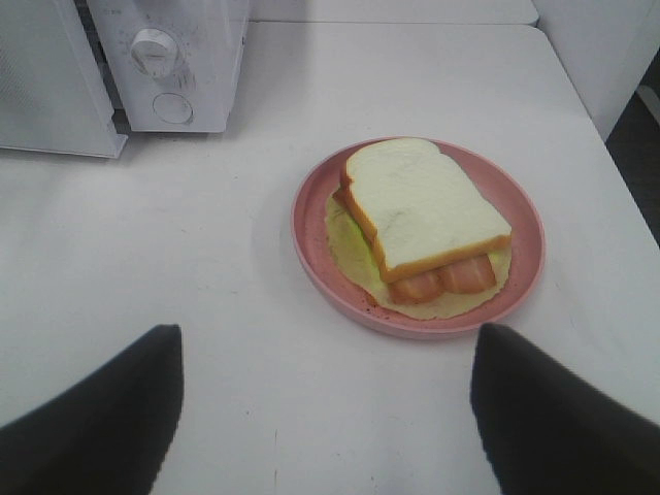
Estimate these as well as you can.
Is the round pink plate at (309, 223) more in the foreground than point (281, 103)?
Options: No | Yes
Yes
